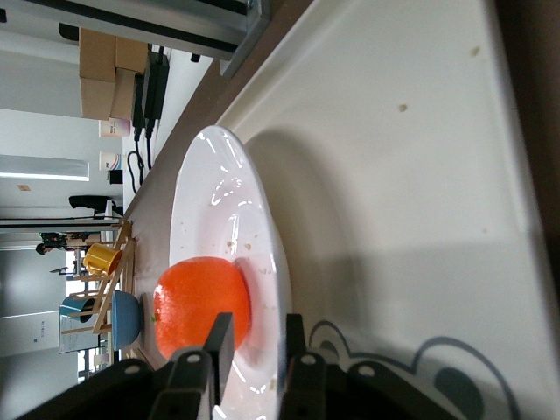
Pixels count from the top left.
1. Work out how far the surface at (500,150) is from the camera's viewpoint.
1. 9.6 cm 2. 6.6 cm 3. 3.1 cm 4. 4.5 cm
1
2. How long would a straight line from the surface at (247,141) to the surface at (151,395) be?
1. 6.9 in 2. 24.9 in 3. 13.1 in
1
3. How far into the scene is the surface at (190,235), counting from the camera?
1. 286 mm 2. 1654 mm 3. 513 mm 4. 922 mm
1
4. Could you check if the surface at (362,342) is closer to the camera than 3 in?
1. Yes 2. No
2
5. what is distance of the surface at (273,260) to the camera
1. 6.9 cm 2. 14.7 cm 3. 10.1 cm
2
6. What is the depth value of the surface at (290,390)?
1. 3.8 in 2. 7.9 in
1
